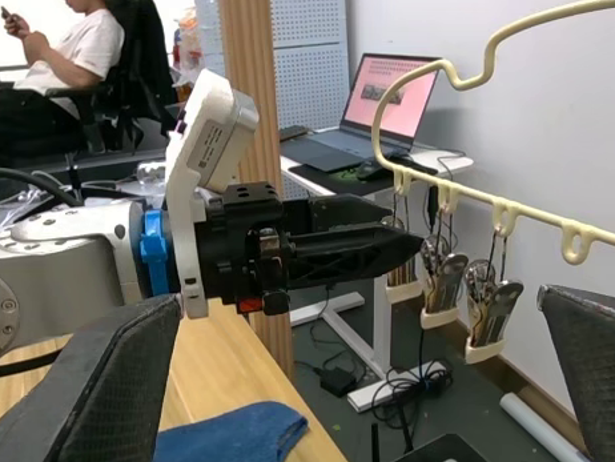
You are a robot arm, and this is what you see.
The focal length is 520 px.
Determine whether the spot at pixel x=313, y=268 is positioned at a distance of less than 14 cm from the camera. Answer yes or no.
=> no
